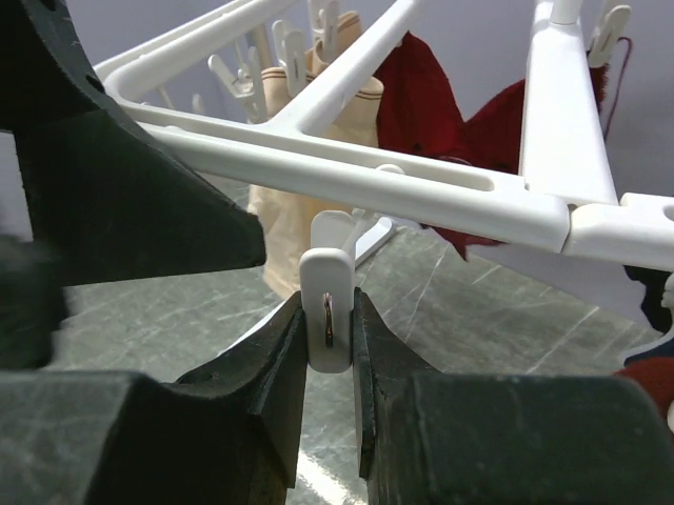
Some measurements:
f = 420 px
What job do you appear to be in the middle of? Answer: I seem to be gripping a peg on a hanging rack, perhaps to clip or release laundry.
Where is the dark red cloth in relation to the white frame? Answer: The dark red cloth is hanging beneath the white frame, towards the back.
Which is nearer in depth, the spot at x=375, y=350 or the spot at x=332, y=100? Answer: spot at x=375, y=350
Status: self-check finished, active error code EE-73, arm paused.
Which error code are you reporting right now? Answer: EE-73
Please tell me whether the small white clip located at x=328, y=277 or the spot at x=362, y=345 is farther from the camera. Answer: small white clip located at x=328, y=277
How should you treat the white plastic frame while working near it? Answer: Gently, without pulling or bumping it
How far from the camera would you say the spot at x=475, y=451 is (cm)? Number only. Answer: 3.0
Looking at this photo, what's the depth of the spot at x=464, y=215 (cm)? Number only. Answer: 11.1
